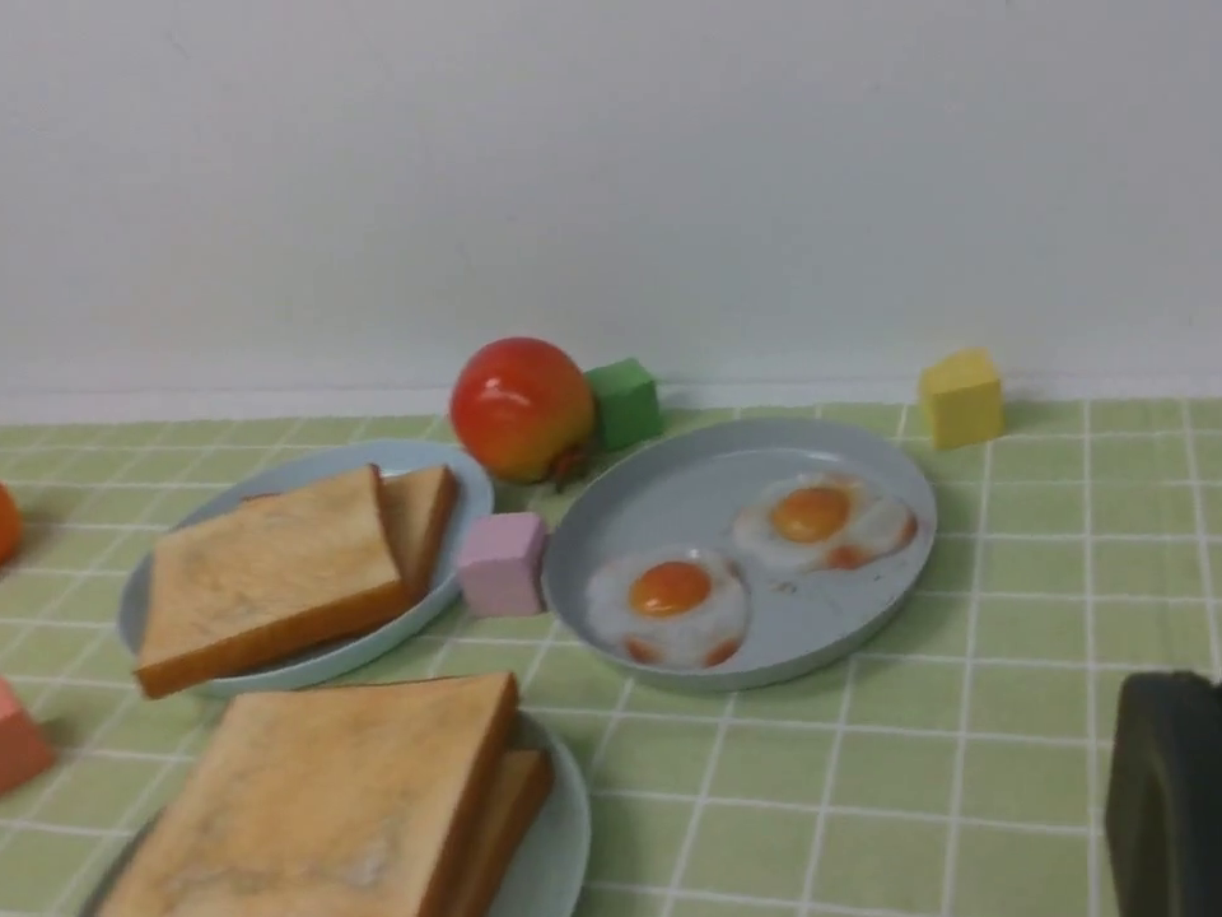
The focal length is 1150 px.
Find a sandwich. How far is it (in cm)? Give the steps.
Location: (327, 795)
Opposite edges: (178, 794), (547, 794)
Span in pixels = 547 − 178 = 369 px
True span ≈ 13.3 cm
Distance from the camera = focal length × true span / span in pixels = 1150 × 13.3 / 369 = 41.4 cm
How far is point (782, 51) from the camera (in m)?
0.56
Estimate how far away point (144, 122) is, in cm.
66.6
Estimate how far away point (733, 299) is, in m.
0.65
